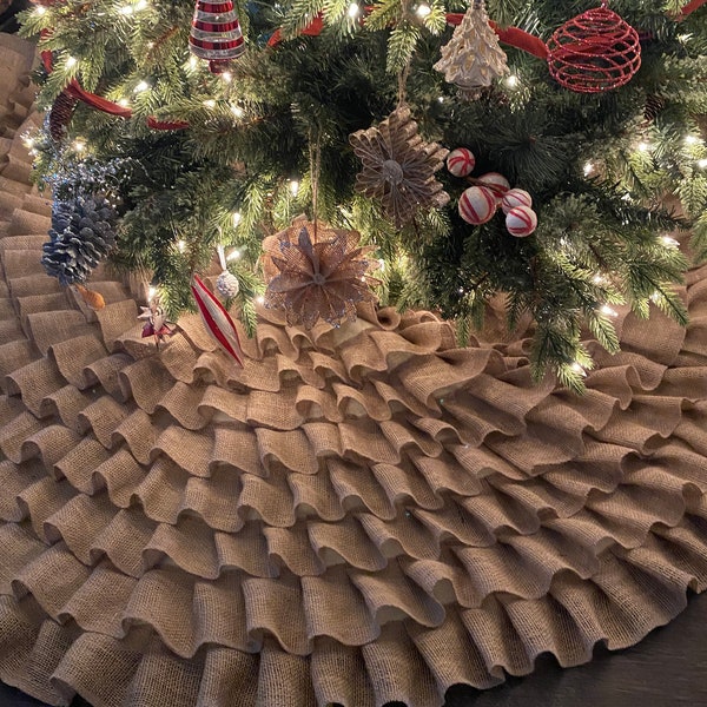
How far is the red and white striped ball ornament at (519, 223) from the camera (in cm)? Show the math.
Opposite edges: (505, 222), (537, 222)
Real size ~ 3.2 cm
Size in pixels = 537 - 505 = 32 px
Focal length ~ 750 px
Depth = focal length * real size / size in pixels = 750 * 3.2 / 32 = 75.0 cm
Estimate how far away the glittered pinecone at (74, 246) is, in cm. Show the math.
Opposite edges: (79, 196), (79, 282)
Real size ~ 9.5 cm
Size in pixels = 282 - 196 = 86 px
Depth = focal length * real size / size in pixels = 750 * 9.5 / 86 = 82.8 cm
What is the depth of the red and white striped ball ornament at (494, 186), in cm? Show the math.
Opposite edges: (481, 175), (505, 195)
Real size ~ 3.2 cm
Size in pixels = sqrt((505 - 481)**2 + (195 - 175)**2) = 31 px
Depth = focal length * real size / size in pixels = 750 * 3.2 / 31 = 77.4 cm
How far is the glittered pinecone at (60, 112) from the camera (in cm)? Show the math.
Opposite edges: (69, 93), (52, 138)
Real size ~ 5.4 cm
Size in pixels = sqrt((69 - 52)**2 + (138 - 93)**2) = 48 px
Depth = focal length * real size / size in pixels = 750 * 5.4 / 48 = 84.4 cm
